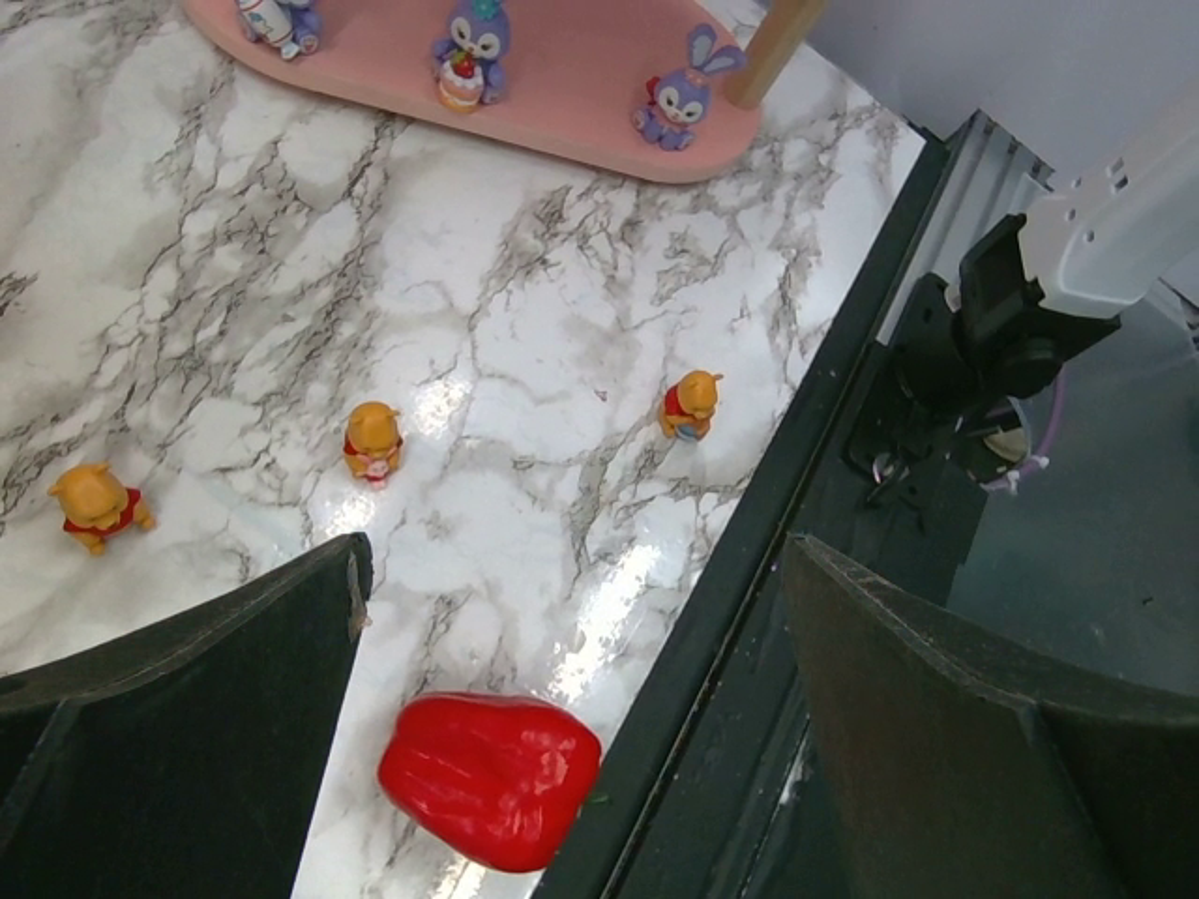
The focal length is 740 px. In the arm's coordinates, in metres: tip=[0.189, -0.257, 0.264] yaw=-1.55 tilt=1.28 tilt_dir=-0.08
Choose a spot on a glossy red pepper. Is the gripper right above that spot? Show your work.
Glossy red pepper: at (493, 772)
Where the gripper would land: (428, 675)
Gap right in the picture ≈ 0.023 m
Gap up in the picture ≈ -0.044 m
Picture right, in the arm's axes = (cos(yaw), sin(yaw)) = (cos(-1.55), sin(-1.55)) = (0.021, -1.000)
Picture up, in the arm's axes = (-sin(yaw), cos(yaw)) = (1.000, 0.021)
Move = gap right × picture right + gap up × picture up = 0.023 × (0.021, -1.000) + (-0.044) × (1.000, 0.021) = (-0.044, -0.024) m
Target = tip + move = (0.189, -0.257) + (-0.044, -0.024) = (0.145, -0.281) m
Length of the move = √((-0.044)² + (-0.024)²) = 0.050 m
Lined up (within 0.02 m)? 0.050 ≥ 0.02, so no
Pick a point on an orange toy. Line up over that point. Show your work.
Orange toy: at (102, 506)
Where the gripper would land: (428, 675)
Gap right in the picture ≈ -0.146 m
Gap up in the picture ≈ 0.058 m
Picture right, in the arm's axes = (cos(yaw), sin(yaw)) = (cos(-1.55), sin(-1.55)) = (0.021, -1.000)
Picture up, in the arm's axes = (-sin(yaw), cos(yaw)) = (1.000, 0.021)
Move = gap right × picture right + gap up × picture up = -0.146 × (0.021, -1.000) + 0.058 × (1.000, 0.021) = (0.055, 0.147) m
Target = tip + move = (0.189, -0.257) + (0.055, 0.147) = (0.244, -0.110) m
Length of the move = √(0.055² + 0.147²) = 0.157 m
Lined up before moving (within 0.02 m)? 0.157 ≥ 0.02, so no
